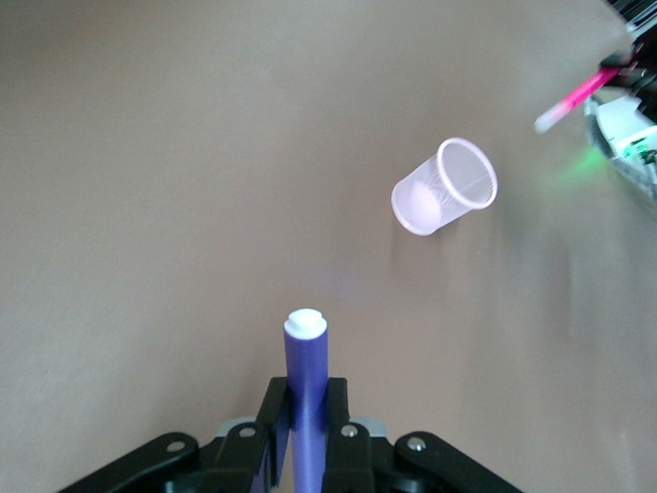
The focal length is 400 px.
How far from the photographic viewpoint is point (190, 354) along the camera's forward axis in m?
0.343

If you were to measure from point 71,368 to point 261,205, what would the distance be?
0.732 feet

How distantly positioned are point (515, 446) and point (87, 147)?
0.567 metres

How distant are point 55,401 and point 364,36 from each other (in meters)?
0.604

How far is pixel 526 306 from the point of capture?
1.891ft

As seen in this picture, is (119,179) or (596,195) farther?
(596,195)

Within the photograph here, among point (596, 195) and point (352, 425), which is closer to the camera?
point (352, 425)

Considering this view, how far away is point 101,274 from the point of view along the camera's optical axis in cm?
33.1

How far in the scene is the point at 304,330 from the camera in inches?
5.53

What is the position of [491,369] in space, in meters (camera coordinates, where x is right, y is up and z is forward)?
(0.202, -0.150, 0.502)

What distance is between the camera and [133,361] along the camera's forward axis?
0.321m

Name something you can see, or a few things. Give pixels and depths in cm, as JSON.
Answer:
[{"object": "purple pen", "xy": [306, 371], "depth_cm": 14.3}, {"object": "holder", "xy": [447, 188], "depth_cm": 44.3}]

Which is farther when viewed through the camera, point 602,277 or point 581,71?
point 581,71

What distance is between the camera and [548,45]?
941 mm

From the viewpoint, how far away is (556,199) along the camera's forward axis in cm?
72.2

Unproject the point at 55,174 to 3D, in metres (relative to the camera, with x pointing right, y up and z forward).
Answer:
(-0.238, 0.066, 0.341)

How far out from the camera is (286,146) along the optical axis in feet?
1.538

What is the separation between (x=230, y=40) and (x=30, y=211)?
11.89 inches
